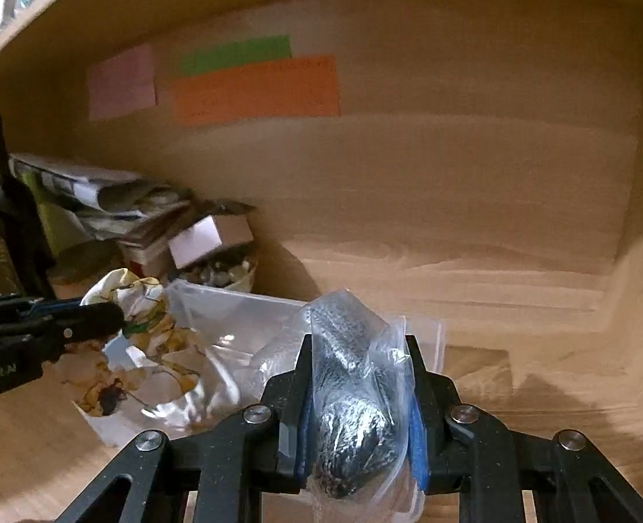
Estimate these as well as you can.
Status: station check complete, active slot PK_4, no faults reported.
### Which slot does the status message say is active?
The active slot is PK_4.

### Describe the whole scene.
A black gripper holds a dark item in a clear plastic bag inside a wood-look space. Behind it are a translucent plastic container, a crumpled patterned wrapper and a pile of folded papers and small items. Pink, green and orange paper pieces are on the back wall, and part of another black gripper shows at the left.

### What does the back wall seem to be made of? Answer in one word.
Wood

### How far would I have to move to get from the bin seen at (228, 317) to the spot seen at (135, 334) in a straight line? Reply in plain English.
~147 mm

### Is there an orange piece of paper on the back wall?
Yes, there is.

